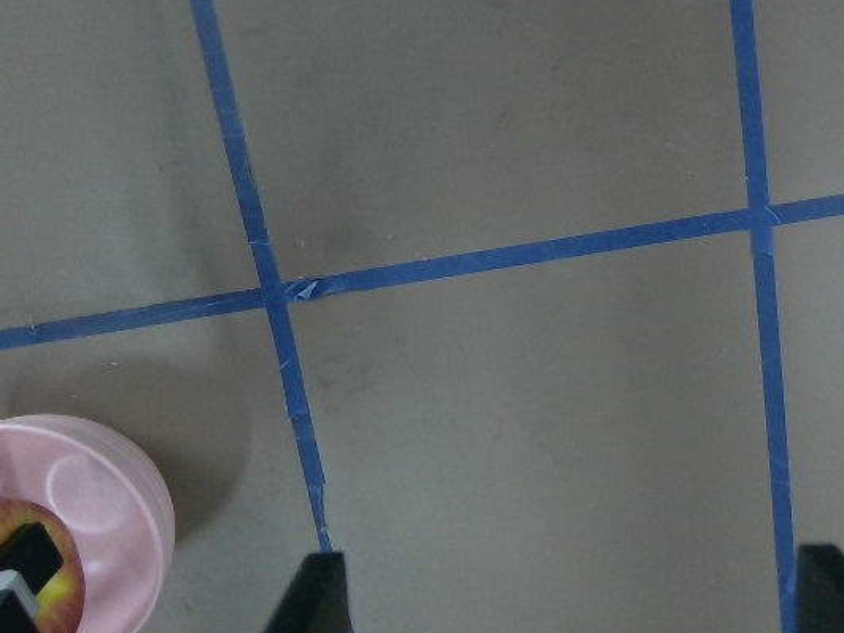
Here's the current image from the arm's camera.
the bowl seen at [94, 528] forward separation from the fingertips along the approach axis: 21 centimetres.
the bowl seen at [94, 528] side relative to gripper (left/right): Left.
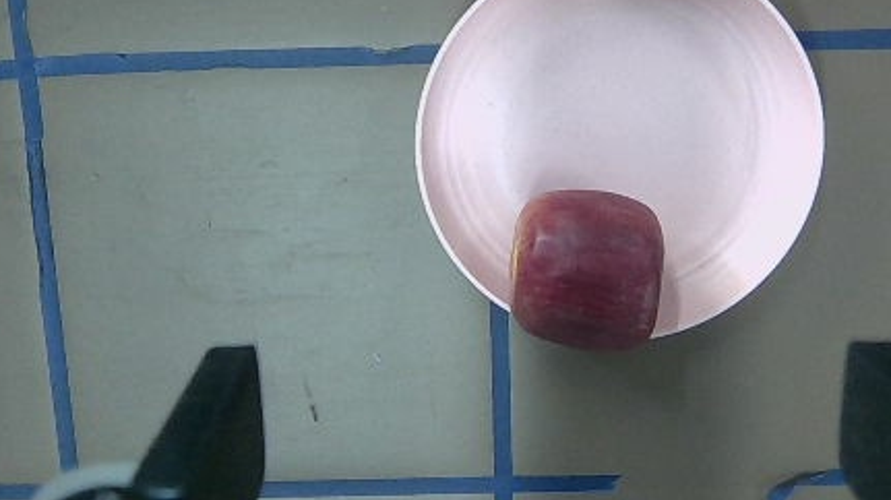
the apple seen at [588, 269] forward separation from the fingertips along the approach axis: 26 centimetres.
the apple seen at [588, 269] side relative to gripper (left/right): Right.
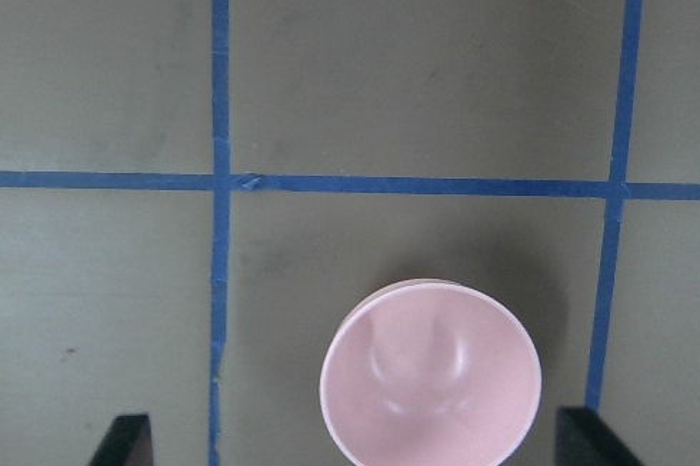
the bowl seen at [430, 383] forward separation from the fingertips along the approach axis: 24 centimetres.
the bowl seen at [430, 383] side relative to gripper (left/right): Right.
